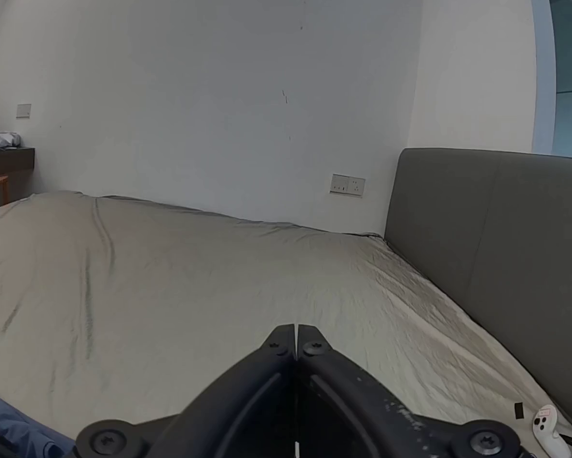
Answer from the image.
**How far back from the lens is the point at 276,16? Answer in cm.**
Maybe 112.6 centimetres.

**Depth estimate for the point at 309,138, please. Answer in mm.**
The camera is 1312 millimetres from the point at 309,138.

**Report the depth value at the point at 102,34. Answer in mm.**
Maybe 1096 millimetres.

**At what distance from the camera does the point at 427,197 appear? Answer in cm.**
Roughly 99.6 centimetres.

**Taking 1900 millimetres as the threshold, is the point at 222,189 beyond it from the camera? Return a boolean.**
False

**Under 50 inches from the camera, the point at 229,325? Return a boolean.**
True

